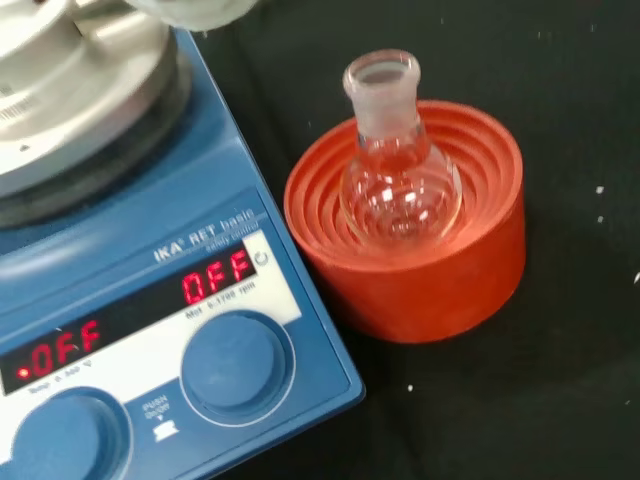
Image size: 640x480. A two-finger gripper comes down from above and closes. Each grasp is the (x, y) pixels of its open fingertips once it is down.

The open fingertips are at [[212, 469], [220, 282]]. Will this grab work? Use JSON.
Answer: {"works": true}

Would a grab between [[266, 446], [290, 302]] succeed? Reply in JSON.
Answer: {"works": false, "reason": "slips"}

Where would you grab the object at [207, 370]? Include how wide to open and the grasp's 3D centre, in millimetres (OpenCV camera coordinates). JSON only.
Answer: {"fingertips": [[183, 428], [286, 304]], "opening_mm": 54, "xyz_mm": [-30, 43, 213]}

